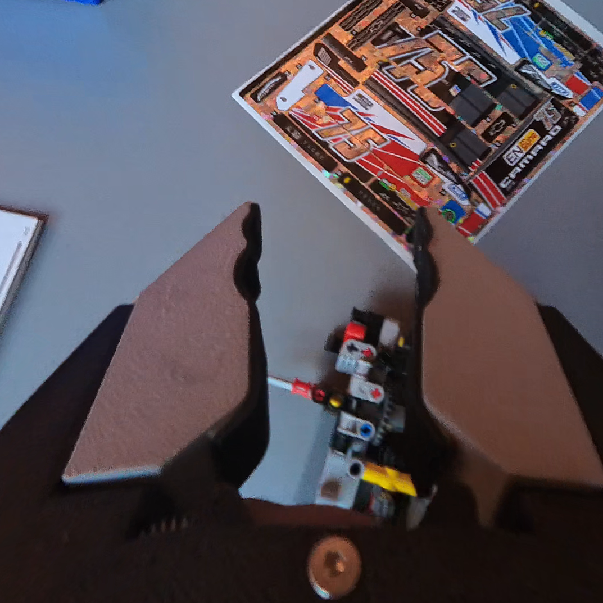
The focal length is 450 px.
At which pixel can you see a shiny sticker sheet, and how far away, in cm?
[436, 73], 25.6 cm

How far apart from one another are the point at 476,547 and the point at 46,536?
5.2 centimetres

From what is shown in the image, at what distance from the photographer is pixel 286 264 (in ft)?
0.799

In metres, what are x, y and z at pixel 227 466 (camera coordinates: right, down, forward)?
(-0.011, 0.025, 0.076)

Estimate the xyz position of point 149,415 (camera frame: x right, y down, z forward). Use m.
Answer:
(-0.023, 0.017, 0.075)

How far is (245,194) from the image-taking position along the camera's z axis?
0.818 ft

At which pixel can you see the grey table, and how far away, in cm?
(92, 91), 26.0 cm

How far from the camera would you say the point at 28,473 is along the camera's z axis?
0.227 feet

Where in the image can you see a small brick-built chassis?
[360, 395]

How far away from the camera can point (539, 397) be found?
73 mm

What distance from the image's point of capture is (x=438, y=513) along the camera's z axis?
6.0cm

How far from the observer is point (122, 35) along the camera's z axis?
0.265m

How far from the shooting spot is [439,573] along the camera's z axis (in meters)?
0.052

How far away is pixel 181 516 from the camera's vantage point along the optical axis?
73 mm

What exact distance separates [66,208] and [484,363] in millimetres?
241
